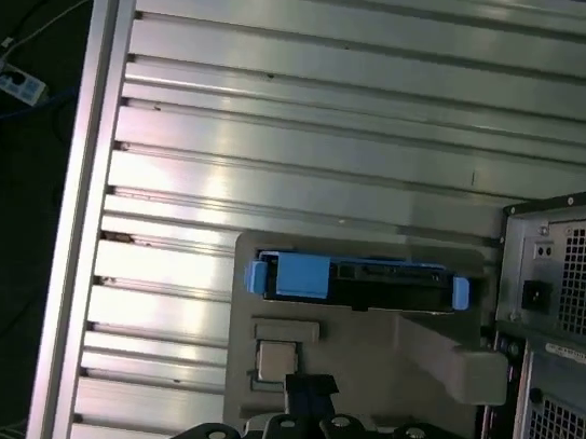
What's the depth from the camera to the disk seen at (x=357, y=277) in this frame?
approximately 8.7 inches
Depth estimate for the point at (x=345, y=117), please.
approximately 15.4 inches
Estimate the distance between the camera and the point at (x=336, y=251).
approximately 14.9 inches
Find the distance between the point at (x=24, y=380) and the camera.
approximately 44.4 inches
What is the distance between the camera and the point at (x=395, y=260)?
approximately 14.5 inches
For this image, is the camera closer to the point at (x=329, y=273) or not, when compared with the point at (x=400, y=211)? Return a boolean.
true
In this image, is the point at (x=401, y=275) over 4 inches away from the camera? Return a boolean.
true
